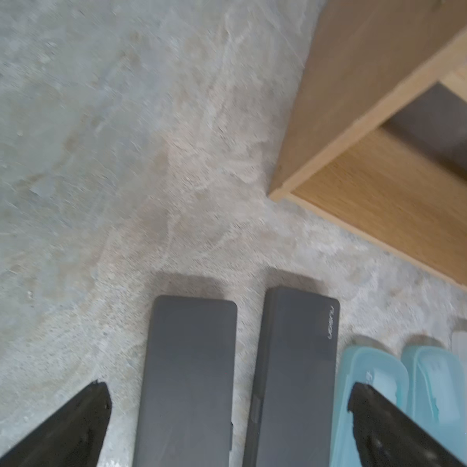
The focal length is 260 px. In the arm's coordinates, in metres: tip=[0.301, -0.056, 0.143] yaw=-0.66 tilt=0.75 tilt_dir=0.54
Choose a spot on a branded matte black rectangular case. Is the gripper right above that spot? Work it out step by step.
Branded matte black rectangular case: pixel (288, 432)
Where the gripper would land: (184, 348)
Gap right in the image ≈ 0.087 m
Gap up in the image ≈ -0.065 m
Image right, in the arm's axes = (cos(yaw), sin(yaw)) = (cos(-0.66), sin(-0.66)) = (0.790, -0.613)
Image up, in the arm's axes = (-sin(yaw), cos(yaw)) = (0.613, 0.790)
Move = gap right × image right + gap up × image up = 0.087 × (0.790, -0.613) + (-0.065) × (0.613, 0.790) = (0.029, -0.105) m
Goal = tip + move = (0.301, -0.056) + (0.029, -0.105) = (0.330, -0.161) m
Distance to move = √(0.029² + (-0.105)²) = 0.109 m
Lined up (within 0.02 m)? 0.109 ≥ 0.02, so no
